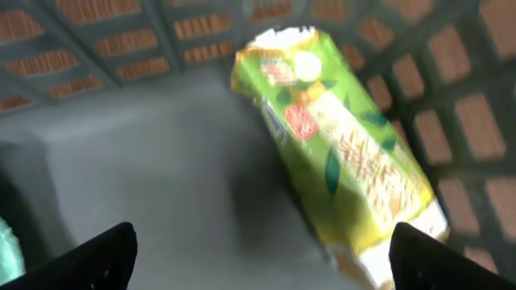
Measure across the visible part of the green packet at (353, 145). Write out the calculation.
Actual span ≈ 6.3 cm
Endpoints: (291, 181), (390, 124)
Apparent span = √((390 - 291)² + (181 - 124)²) = 114 px
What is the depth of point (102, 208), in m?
0.158
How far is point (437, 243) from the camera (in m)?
0.071
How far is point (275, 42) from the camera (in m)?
0.147
